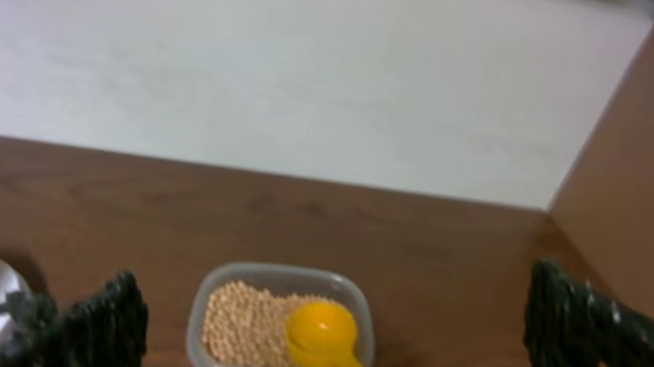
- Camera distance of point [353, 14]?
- Its depth is about 21.1 in.
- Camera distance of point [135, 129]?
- Its depth is about 23.4 in.
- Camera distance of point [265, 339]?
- Its depth is about 13.9 in.
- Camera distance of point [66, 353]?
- Its depth is about 2.8 in.
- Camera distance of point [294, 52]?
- Its depth is about 21.9 in.
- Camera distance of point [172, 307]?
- Its depth is about 16.5 in.
